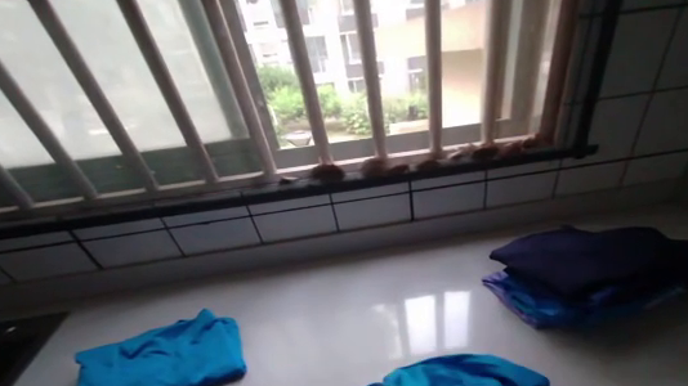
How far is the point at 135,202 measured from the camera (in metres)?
0.734

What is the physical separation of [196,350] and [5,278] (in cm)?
45.1

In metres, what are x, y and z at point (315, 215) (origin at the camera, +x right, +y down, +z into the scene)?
(-0.054, 0.055, 0.783)

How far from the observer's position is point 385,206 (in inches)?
31.19

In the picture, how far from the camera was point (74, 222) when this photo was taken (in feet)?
2.391

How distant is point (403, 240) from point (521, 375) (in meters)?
0.472

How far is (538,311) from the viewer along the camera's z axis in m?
0.498

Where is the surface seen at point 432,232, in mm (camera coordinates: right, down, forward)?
(185, 105, 844)

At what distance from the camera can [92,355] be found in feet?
1.662

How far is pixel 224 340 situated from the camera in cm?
53.8

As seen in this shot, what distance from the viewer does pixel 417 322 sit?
0.976m

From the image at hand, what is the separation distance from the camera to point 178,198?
0.738m

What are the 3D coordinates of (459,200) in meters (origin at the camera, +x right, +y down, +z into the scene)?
(0.229, 0.019, 0.815)

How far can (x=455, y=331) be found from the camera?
1.092 metres
